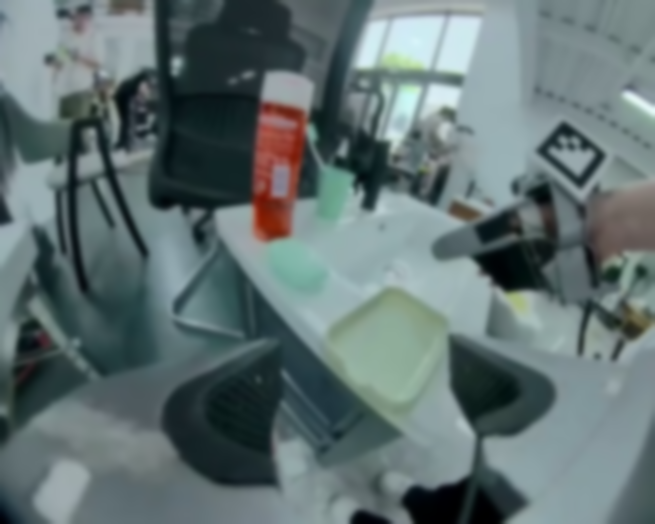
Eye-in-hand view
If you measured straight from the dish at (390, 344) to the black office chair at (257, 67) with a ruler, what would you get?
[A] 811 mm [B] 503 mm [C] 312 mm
B
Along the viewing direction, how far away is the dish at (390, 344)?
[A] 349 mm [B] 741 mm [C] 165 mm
C
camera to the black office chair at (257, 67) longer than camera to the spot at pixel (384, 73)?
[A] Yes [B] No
B
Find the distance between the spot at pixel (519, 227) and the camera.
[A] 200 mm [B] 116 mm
B
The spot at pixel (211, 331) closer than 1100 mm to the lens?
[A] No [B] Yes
B
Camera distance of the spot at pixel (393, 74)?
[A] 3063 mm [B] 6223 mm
A
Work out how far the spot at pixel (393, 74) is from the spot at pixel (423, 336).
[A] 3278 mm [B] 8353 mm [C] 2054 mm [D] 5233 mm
D
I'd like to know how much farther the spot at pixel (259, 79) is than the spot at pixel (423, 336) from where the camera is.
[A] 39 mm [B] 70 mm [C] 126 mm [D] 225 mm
C
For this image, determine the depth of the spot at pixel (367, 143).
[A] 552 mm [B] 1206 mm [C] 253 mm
B
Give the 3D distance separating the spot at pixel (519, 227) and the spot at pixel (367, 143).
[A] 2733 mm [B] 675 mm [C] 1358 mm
C
